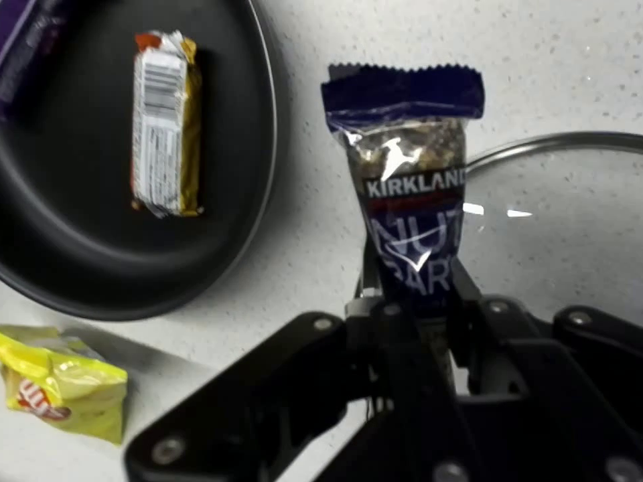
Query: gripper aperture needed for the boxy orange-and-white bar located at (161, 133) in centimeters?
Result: 4.2
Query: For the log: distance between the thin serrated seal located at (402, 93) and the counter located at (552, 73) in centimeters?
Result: 19.6
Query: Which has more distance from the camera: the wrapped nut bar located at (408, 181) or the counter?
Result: counter
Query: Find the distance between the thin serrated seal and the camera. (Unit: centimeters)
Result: 12.9
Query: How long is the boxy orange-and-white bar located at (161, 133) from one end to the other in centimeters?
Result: 11.6
